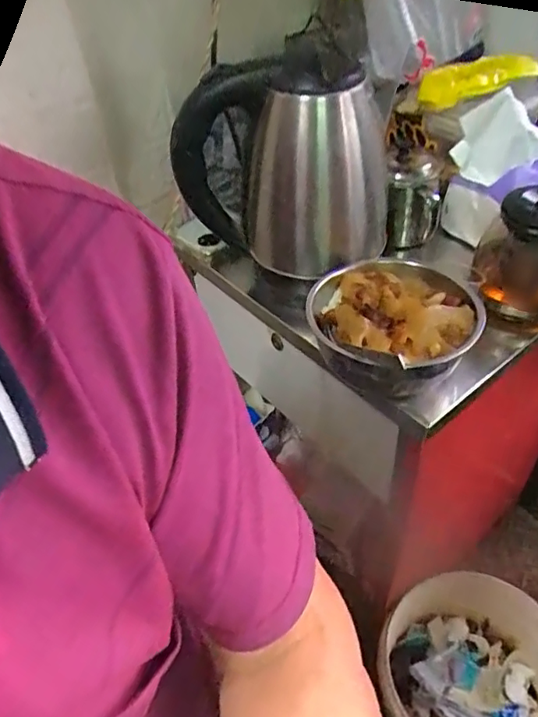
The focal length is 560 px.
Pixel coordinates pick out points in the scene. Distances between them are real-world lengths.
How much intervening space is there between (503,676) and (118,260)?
0.98 m

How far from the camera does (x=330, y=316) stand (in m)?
0.56

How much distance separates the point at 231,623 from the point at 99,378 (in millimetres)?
164

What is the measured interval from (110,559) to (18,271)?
0.383ft

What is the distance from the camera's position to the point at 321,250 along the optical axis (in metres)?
0.59

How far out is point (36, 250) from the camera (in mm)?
205

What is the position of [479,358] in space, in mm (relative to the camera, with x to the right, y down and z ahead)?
(232, 0, 613)

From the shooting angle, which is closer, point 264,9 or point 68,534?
point 68,534

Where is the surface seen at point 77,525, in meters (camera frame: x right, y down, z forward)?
(-0.072, 0.063, 0.208)

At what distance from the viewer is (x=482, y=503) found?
3.931 feet

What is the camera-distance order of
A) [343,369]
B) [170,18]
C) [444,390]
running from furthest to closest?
[170,18] > [444,390] > [343,369]

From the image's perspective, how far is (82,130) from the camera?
0.62 meters

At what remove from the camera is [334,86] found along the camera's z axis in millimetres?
567

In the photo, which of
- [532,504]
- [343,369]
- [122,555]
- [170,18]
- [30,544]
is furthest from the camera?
[532,504]

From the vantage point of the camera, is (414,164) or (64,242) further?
(414,164)

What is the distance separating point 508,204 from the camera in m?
0.56

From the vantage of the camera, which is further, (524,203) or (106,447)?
(524,203)

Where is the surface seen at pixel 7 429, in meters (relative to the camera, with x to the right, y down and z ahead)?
(-0.086, 0.024, 0.184)

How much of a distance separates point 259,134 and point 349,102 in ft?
0.31

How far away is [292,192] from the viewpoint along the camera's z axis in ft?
1.89

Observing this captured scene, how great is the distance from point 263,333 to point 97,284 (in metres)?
0.52

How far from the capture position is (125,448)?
217 millimetres

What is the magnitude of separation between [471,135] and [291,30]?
0.27 meters
